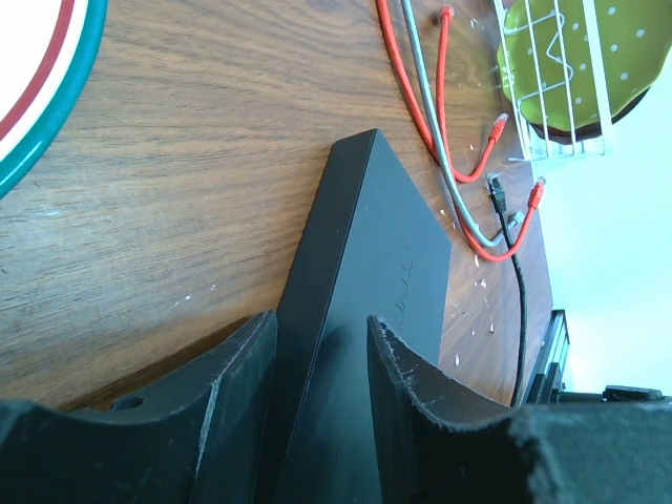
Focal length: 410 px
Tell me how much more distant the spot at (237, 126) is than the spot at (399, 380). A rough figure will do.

0.07 m.

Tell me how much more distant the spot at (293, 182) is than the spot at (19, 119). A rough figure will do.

0.10 m.

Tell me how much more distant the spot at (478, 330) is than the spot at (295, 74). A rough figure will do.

0.17 m.

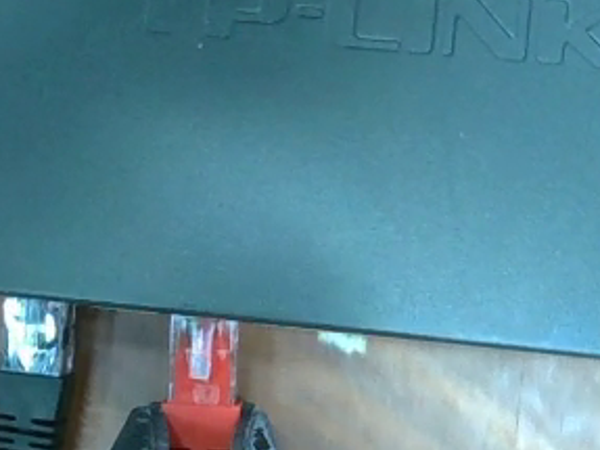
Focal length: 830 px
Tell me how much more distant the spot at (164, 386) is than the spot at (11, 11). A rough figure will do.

0.02 m.

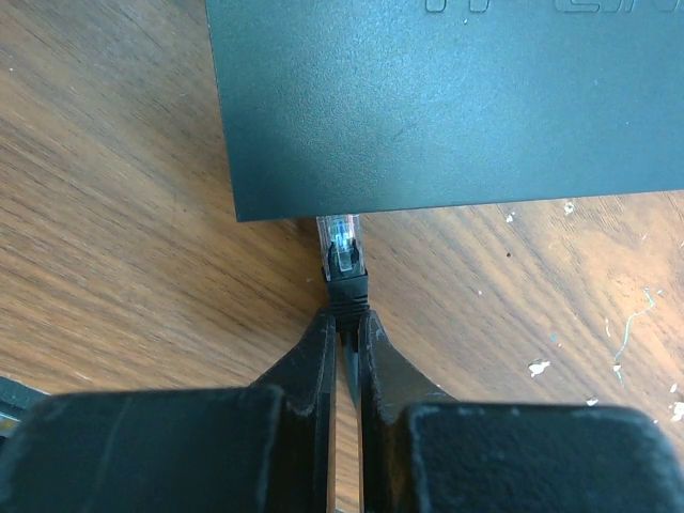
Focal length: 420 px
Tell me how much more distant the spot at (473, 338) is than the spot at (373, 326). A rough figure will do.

0.05 m.

